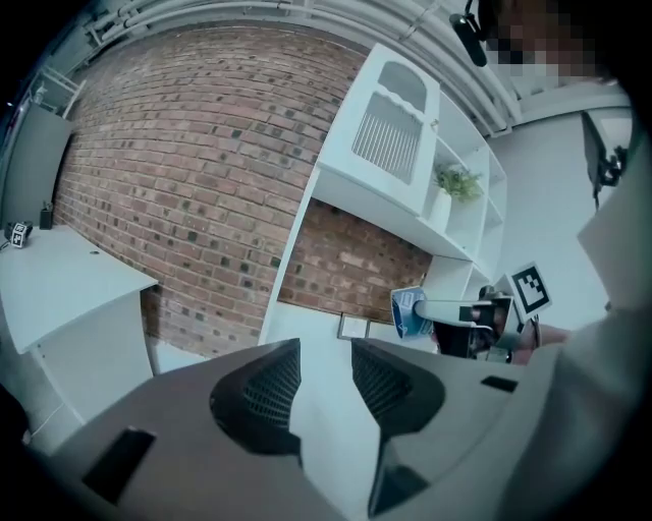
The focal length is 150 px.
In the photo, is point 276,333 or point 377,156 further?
point 276,333

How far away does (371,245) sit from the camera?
0.728 metres

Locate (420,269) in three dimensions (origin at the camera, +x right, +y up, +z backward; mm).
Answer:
(560, -46, -835)

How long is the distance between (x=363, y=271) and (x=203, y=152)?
3.039ft

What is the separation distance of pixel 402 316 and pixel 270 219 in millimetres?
581

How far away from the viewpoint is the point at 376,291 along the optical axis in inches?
30.77

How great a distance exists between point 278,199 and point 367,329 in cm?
70.3

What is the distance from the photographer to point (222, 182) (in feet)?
1.723

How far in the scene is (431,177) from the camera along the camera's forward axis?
53.7 centimetres

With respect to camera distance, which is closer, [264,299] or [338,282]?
[264,299]

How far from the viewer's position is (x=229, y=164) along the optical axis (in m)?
0.518

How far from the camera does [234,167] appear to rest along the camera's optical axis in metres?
0.526

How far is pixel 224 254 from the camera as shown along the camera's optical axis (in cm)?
57.8

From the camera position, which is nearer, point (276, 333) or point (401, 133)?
point (401, 133)

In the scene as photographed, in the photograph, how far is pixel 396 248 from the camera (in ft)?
2.518

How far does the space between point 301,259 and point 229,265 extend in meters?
0.308

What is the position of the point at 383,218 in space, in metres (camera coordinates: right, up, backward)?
(0.204, 0.154, -0.519)

